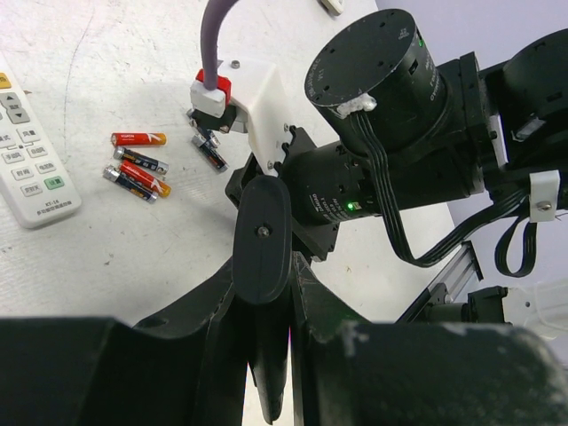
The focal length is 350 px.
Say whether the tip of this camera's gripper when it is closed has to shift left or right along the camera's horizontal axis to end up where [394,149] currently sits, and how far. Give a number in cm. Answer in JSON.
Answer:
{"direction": "right", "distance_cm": 6.2}

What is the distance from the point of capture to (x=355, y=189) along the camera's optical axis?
0.217 meters

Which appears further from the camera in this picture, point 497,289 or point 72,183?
point 497,289

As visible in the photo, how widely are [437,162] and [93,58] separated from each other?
273 mm

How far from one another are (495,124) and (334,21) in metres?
0.500

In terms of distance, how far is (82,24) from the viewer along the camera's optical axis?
0.280m

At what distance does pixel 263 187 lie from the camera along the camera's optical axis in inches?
3.83

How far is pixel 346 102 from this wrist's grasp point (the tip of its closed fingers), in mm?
75

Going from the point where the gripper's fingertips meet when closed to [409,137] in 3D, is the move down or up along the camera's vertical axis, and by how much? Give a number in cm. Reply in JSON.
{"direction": "up", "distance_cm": 5.6}

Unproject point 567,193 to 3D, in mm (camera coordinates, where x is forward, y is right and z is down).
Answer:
(159, 131, -11)

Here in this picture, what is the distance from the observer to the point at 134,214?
27.4 cm

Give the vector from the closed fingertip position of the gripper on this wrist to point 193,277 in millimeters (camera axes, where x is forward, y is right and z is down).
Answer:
(148, -71, 34)

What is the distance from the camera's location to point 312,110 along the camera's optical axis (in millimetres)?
479

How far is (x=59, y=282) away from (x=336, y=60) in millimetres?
219

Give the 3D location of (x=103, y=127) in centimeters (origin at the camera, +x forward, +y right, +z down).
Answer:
(27.3, -14.1, -7.1)

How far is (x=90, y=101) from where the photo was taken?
0.885 ft

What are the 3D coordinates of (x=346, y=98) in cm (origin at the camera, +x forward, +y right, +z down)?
(15.2, 2.8, -5.2)

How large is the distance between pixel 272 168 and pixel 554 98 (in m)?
0.152

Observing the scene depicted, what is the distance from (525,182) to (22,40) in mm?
330

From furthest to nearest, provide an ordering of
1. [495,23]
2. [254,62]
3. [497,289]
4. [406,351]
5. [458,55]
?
[458,55], [495,23], [497,289], [254,62], [406,351]

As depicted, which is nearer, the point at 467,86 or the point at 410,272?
the point at 467,86

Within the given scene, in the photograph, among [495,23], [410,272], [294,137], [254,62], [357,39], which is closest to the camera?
[357,39]

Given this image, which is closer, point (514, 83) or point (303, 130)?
point (514, 83)

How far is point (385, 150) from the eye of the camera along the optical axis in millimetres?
178

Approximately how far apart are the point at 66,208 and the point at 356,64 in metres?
0.197

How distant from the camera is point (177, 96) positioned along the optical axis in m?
0.328

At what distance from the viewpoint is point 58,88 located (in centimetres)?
25.6
